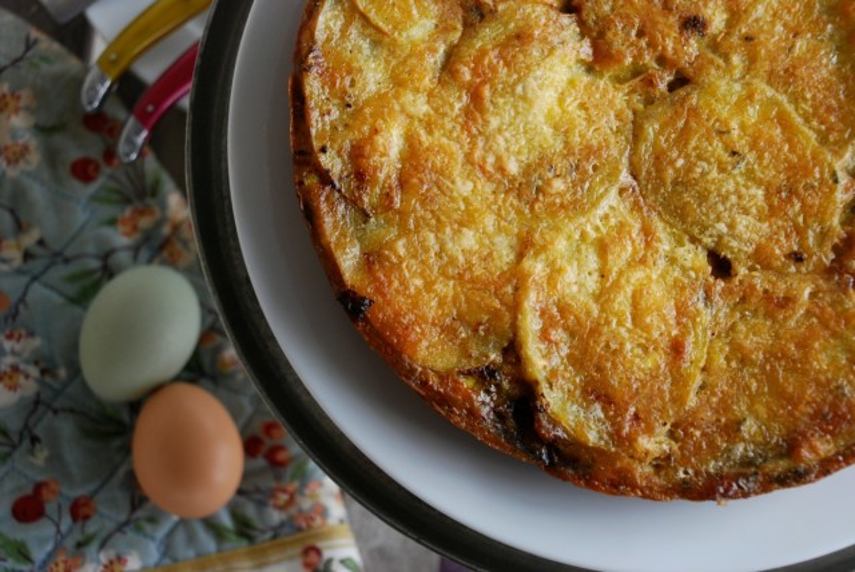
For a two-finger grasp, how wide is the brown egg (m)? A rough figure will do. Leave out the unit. 0.04
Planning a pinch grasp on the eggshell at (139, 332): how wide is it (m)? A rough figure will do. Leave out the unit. 0.04
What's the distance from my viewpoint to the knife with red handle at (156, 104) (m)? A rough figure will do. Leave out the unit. 0.57
